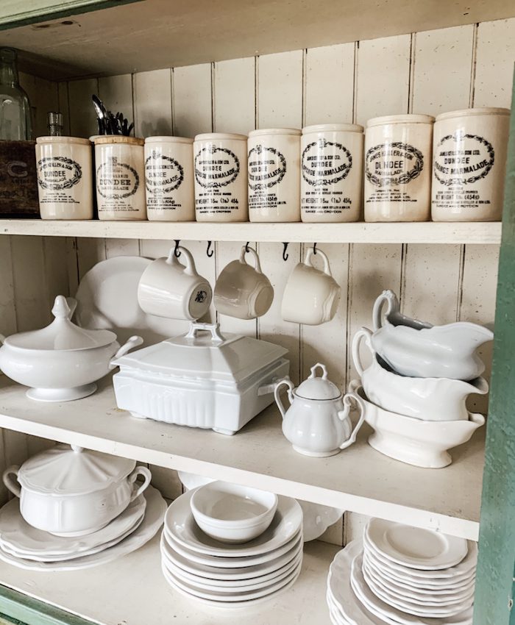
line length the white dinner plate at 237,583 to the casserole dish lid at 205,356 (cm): 31
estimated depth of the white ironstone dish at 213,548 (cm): 115
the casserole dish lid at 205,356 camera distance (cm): 114
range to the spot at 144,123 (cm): 130
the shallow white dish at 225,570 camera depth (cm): 115
